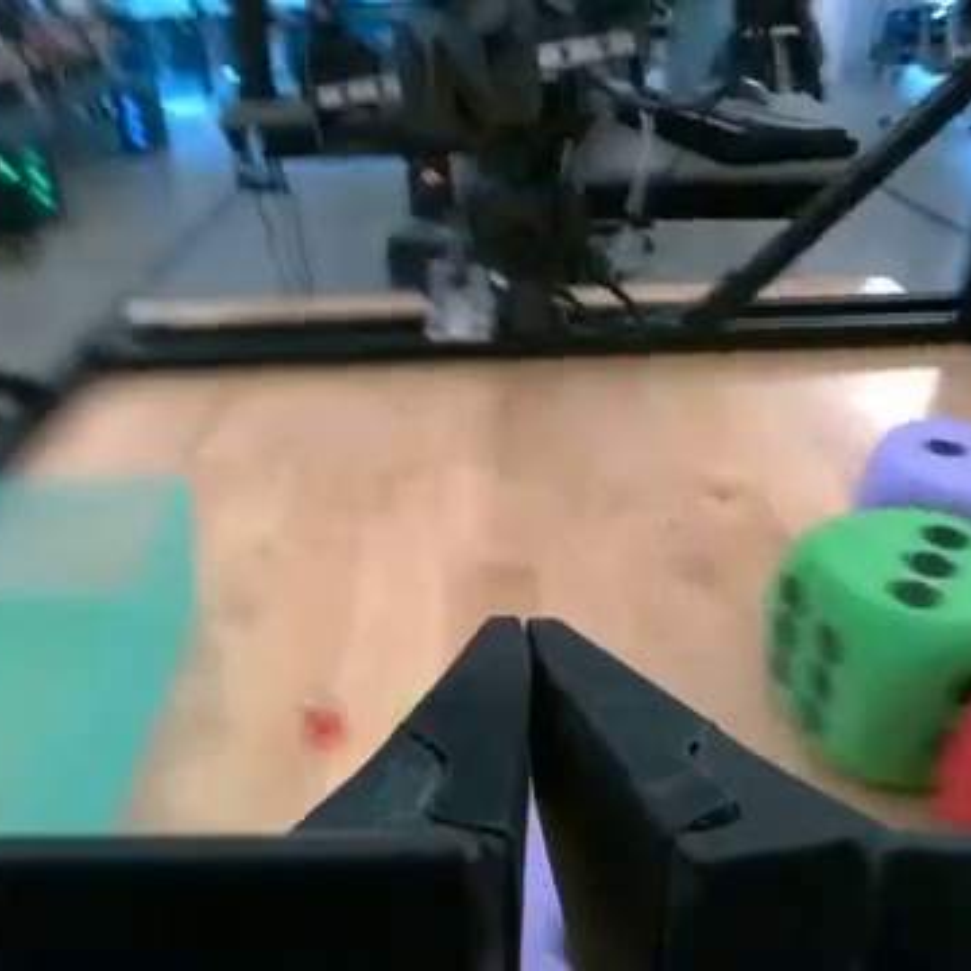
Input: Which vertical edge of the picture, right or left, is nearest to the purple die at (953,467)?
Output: right
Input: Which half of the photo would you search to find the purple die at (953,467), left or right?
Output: right
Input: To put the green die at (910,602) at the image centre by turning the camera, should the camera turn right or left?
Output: right
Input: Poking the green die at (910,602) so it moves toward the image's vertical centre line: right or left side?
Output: right
